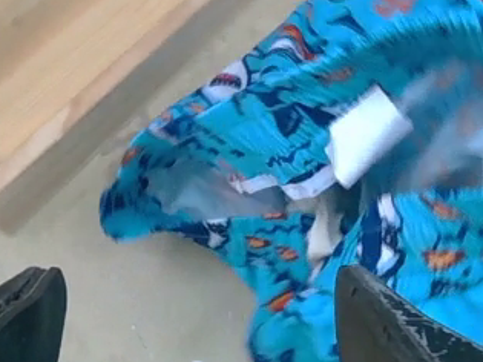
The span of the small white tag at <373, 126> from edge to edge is 21 millimeters.
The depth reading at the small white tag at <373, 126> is 228 millimeters.
